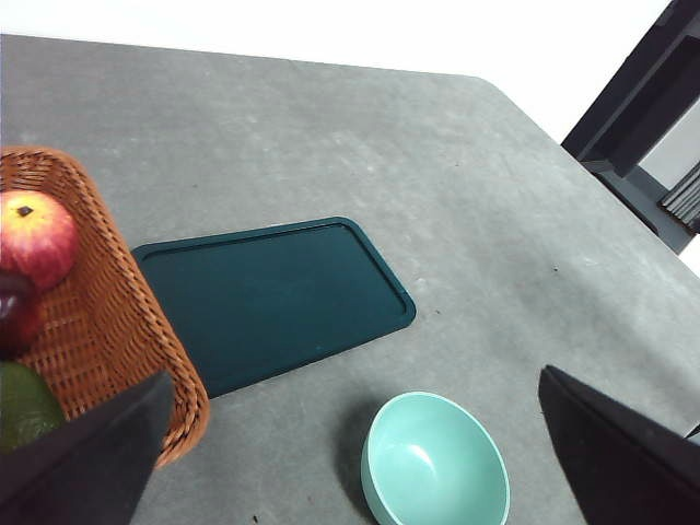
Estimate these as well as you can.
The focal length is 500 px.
(1) In this image, is the dark green tray at 260,303 less than 0.2 m from the tips of the fingers?
Solution: No.
(2) How far ahead along the tool axis is the teal bowl at 433,469 from the TCP?
Solution: About 0.229 m.
(3) What's the left-right separation from the fingertips to the teal bowl at 433,469?
Solution: 0.063 m to the right.
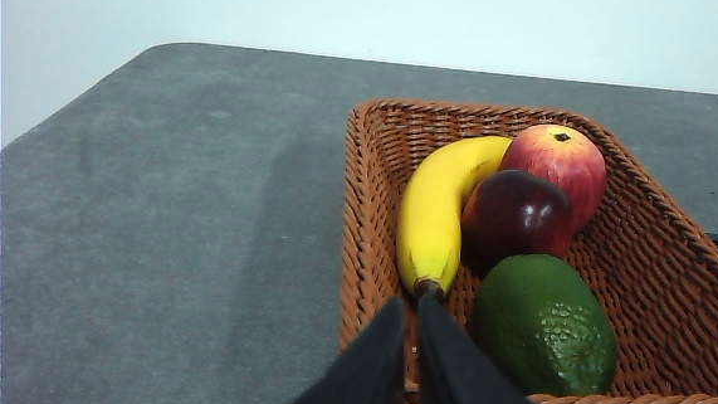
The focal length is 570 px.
(4) In this image, is the wicker basket at 711,360 less than 0.08 m from the tips of the fingers?
Solution: No.
(5) How far ahead along the tool axis is the avocado at 541,325 from the TCP?
Solution: About 0.097 m.
(6) What's the left-right separation from the fingertips to the avocado at 541,325?
Solution: 0.053 m to the right.
